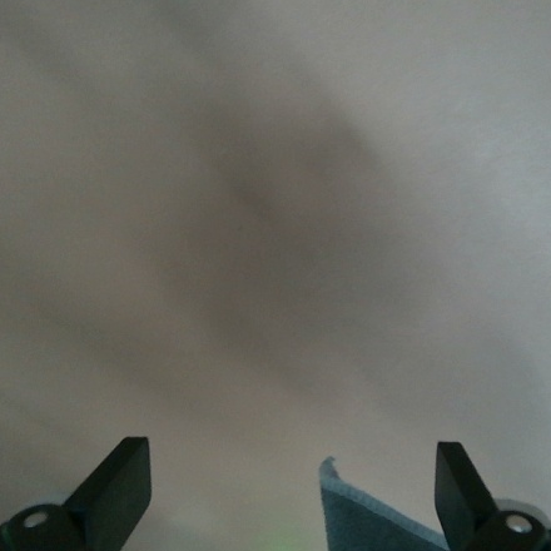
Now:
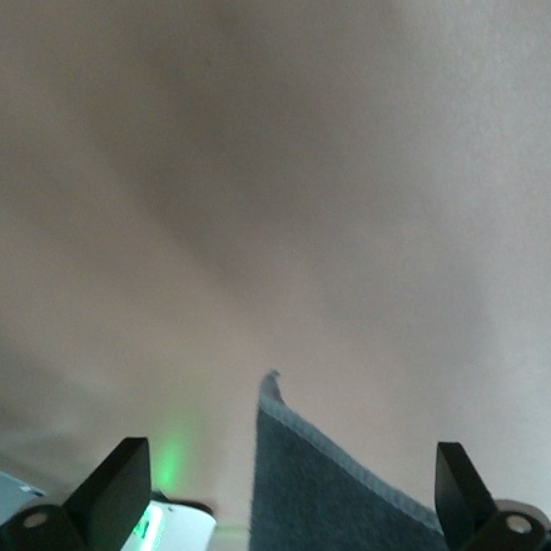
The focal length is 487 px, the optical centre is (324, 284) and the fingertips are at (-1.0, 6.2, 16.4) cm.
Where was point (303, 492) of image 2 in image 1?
[366, 547]
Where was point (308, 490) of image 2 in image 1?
[370, 545]
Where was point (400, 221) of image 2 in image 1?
[429, 309]
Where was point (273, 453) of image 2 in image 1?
[337, 520]
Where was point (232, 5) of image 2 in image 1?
[248, 185]
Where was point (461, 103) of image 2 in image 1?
[448, 205]
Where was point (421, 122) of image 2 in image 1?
[420, 227]
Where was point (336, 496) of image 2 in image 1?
[394, 547]
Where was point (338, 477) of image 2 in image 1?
[393, 531]
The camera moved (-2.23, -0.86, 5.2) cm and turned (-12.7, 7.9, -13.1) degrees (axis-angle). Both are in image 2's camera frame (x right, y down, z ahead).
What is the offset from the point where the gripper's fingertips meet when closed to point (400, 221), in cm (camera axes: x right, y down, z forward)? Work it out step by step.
Same point in image 1: (429, 309)
Lens distortion: small
With the camera's turn undone = (429, 309) rotated by (12.7, -7.9, 13.1) degrees = (365, 217)
Disparity in x = 365 - 400 = -35 px
Pixels from centre = 365 - 324 = 41 px
Depth = (focal length * move right - pixels from centre * move ahead) / disparity = (487 * (-2.23) - 41 * 5.2) / (-35) = (-1086.01 - 213.2) / (-35) = -1299.21 / (-35) = 37.1 cm
Right of the camera = (x - centre x) * depth / focal length = (400 - 324) * 37.1 / 487 = 5.8 cm
Down from the camera = (y - centre y) * depth / focal length = (221 - 284) * 37.1 / 487 = -4.8 cm
From the fingertips = (right, down, depth) - fingertips = (5.8, -4.8, 37.1) - (-1.0, 6.2, 16.4) = (6.8, -11.0, 20.7) cm
If I closed now, would that point be between the fingertips? no
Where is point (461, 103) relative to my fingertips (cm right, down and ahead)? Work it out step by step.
Same point in image 1: (448, 205)
Lens distortion: small
With the camera's turn undone = (448, 205) rotated by (12.7, -7.9, 13.1) degrees = (411, 117)
Disparity in x = 411 - 461 = -50 px
Pixels from centre = 411 - 324 = 87 px
Depth = (focal length * move right - pixels from centre * move ahead) / disparity = (487 * (-2.23) - 87 * 5.2) / (-50) = (-1086.01 - 452.4) / (-50) = -1538.41 / (-50) = 30.8 cm
Right of the camera: about 8.7 cm
Down from the camera: about -11.6 cm
From the fingertips = (right, down, depth) - fingertips = (8.7, -11.6, 30.8) - (-1.0, 6.2, 16.4) = (9.7, -17.8, 14.4) cm
If I closed now, would that point be between the fingertips? no
